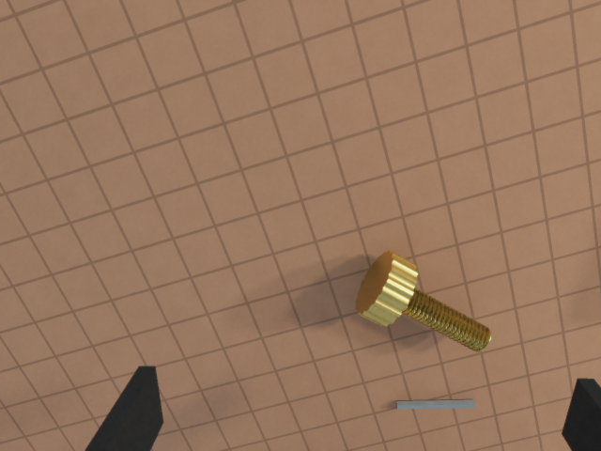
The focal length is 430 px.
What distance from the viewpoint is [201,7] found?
15.8 centimetres

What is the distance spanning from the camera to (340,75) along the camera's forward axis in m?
0.162

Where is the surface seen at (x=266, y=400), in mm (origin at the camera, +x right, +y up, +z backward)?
(-16, -86, -214)

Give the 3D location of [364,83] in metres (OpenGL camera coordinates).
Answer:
(0.025, 0.054, -0.163)

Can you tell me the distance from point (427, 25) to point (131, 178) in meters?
0.129

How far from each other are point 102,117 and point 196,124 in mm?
36

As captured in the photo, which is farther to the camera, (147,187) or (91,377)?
(91,377)

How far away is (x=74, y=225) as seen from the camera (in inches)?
7.45

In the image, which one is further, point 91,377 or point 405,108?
point 91,377

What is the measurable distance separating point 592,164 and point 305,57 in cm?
12.2

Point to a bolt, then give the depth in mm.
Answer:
(394,293), 161 mm

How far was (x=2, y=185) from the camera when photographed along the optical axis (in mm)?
185

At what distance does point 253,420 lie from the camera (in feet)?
0.718

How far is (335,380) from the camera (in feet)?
0.683

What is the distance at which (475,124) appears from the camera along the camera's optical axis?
0.165 m

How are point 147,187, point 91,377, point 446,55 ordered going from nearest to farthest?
1. point 446,55
2. point 147,187
3. point 91,377

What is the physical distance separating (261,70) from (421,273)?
10.7cm

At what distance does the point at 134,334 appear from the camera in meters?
0.206
